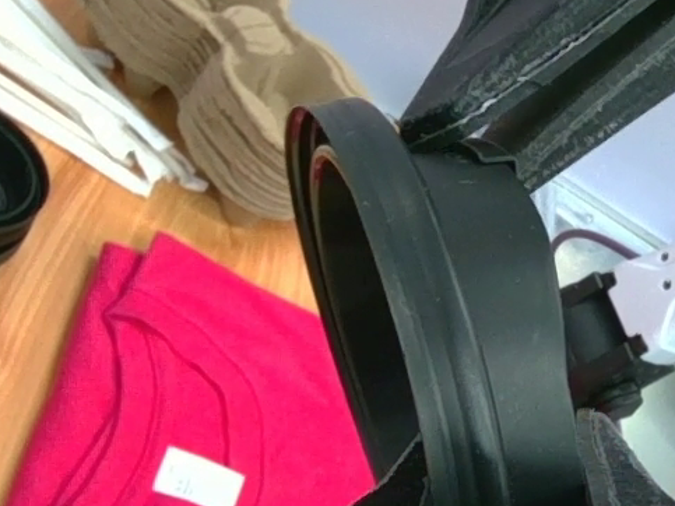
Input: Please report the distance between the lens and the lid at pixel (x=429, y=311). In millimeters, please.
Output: I'd say 102 mm.
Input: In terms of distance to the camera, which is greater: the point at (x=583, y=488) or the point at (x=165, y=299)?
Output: The point at (x=165, y=299) sits farther back.
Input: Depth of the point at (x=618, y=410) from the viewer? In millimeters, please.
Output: It's roughly 567 mm from the lens.
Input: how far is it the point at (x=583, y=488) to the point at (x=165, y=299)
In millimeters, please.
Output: About 455 mm apart.
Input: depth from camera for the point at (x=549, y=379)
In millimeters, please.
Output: It's about 109 mm away.
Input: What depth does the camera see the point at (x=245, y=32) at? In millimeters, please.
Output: Its depth is about 594 mm.
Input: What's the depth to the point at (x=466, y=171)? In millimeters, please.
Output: Somewhere near 125 mm.
